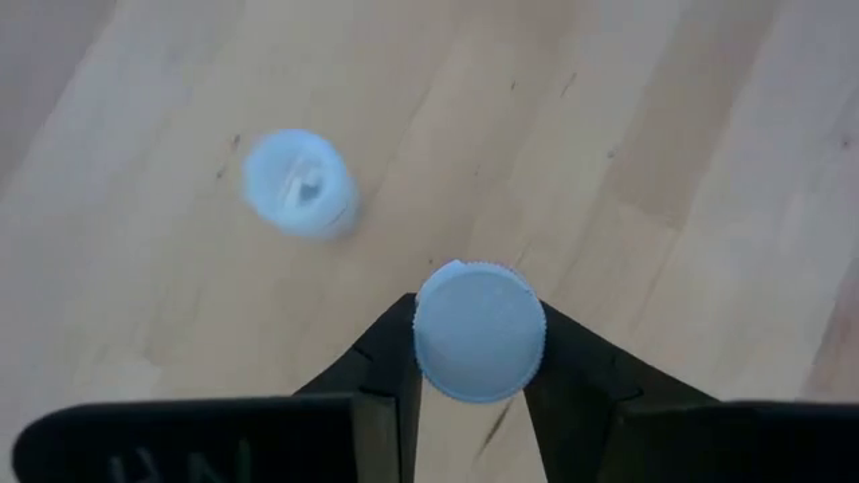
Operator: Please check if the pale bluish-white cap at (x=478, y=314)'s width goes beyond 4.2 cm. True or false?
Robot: false
